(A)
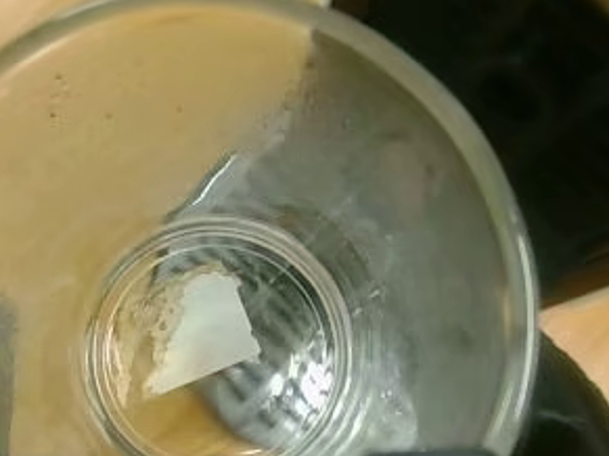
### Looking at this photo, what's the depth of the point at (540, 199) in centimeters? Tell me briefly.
I'd say 13.9 centimetres.

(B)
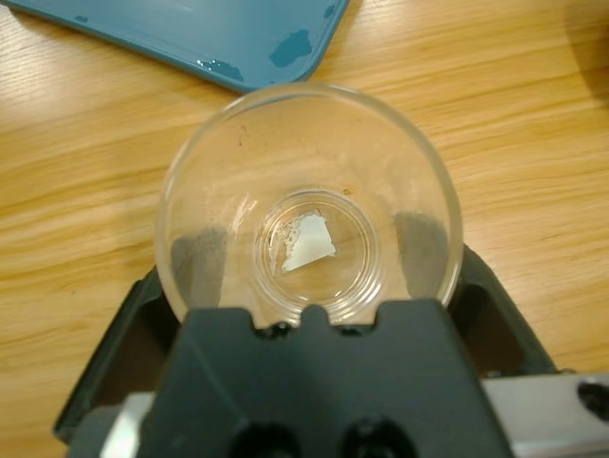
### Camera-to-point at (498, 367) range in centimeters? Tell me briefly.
7.6 centimetres, roughly.

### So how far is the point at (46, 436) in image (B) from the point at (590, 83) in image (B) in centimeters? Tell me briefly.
My estimate is 35.3 centimetres.

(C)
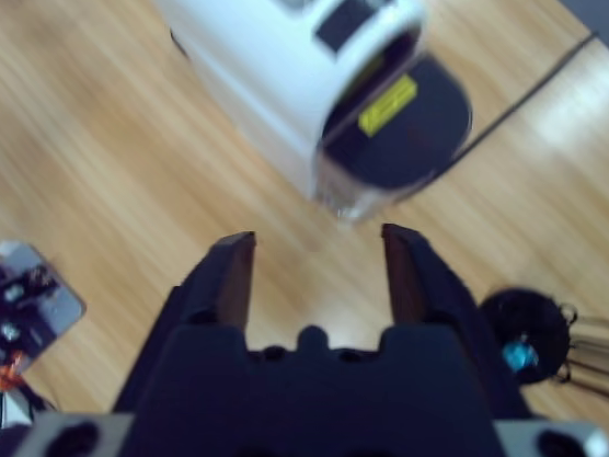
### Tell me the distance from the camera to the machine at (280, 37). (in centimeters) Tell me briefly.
About 19.0 centimetres.

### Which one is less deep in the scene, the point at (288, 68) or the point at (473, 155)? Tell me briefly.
It's the point at (288, 68).

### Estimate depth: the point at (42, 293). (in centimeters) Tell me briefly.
I'd say 35.0 centimetres.

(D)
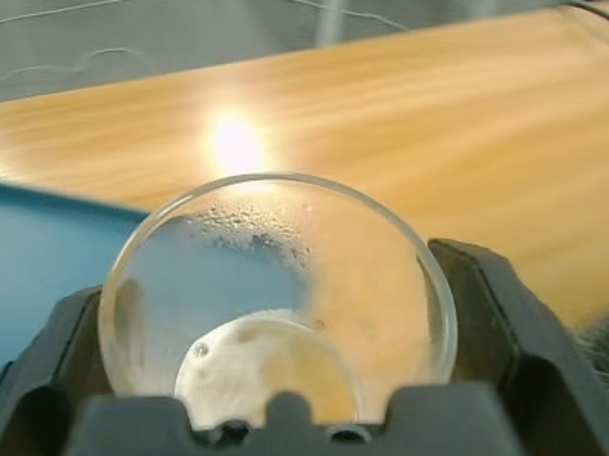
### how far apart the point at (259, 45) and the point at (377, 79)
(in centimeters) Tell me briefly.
Looks like 166.9 centimetres.

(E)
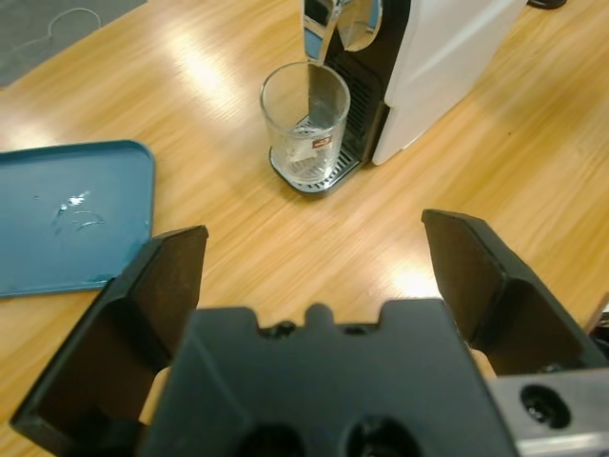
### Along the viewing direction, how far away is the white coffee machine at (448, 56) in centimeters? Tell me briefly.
Roughly 22.3 centimetres from the viewpoint.

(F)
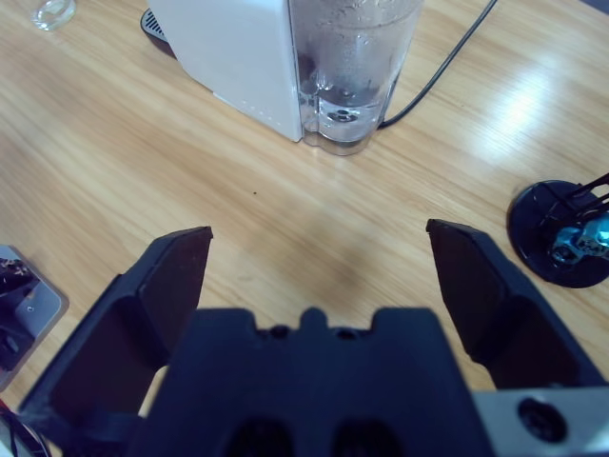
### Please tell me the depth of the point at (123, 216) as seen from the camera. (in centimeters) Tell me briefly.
I'd say 30.0 centimetres.

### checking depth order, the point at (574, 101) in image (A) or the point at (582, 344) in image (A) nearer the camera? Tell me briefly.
The point at (574, 101) in image (A) is in front.

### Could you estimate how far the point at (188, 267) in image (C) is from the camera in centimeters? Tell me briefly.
It's roughly 37.6 centimetres from the lens.

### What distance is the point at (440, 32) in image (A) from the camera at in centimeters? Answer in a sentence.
The camera is 12.8 centimetres from the point at (440, 32) in image (A).

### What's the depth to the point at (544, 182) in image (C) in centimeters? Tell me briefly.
Approximately 38.6 centimetres.

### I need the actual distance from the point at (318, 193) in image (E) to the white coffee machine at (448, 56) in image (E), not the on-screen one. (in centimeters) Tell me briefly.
My estimate is 15.8 centimetres.

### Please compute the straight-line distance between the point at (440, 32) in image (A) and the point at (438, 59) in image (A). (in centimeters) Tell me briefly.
About 0.6 centimetres.

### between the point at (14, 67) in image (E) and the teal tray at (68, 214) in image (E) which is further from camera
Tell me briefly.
The point at (14, 67) in image (E) is more distant.

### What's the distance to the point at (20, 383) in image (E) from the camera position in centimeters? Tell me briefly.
Its depth is about 25.9 centimetres.

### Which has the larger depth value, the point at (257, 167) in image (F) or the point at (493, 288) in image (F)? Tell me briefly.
The point at (257, 167) in image (F) is deeper.

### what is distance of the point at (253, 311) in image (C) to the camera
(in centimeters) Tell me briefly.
About 36.8 centimetres from the camera.

